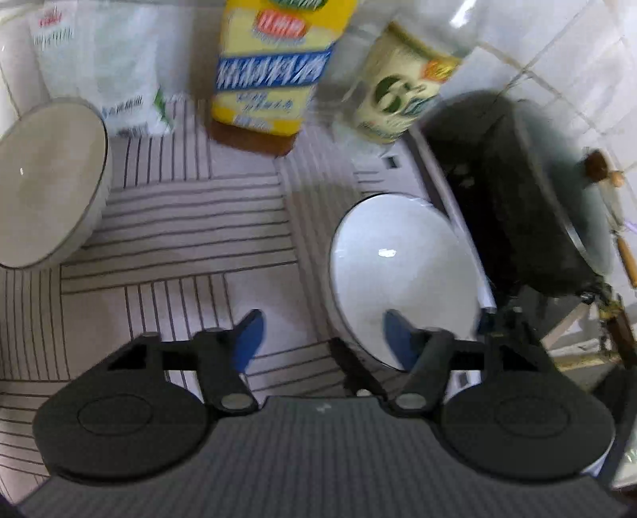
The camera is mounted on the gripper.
Pixel (393, 261) appears at a camera distance of 21.0cm.
Measured from the camera, the farther of the striped table near (178, 222) and pixel (100, 371) is the striped table near (178, 222).
Pixel (140, 65) lies at roughly 15.0cm from the camera.
Looking through the camera, pixel (235, 281) is about 20.4cm away.
